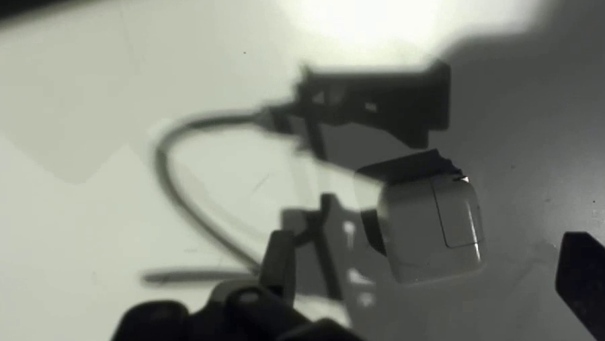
the spot at (591, 293) vs the pale block at (424, 231), which is further away
the pale block at (424, 231)
What's the camera's distance to the spot at (493, 147)?
22.9 cm
Say the depth of the spot at (290, 177).
25.0 cm
distance from camera to the spot at (529, 185)?
23.1 cm
quick q: the spot at (598, 44) under 40 cm from the cam? Yes or no?
yes
the depth at the spot at (217, 244)?
26.7 cm
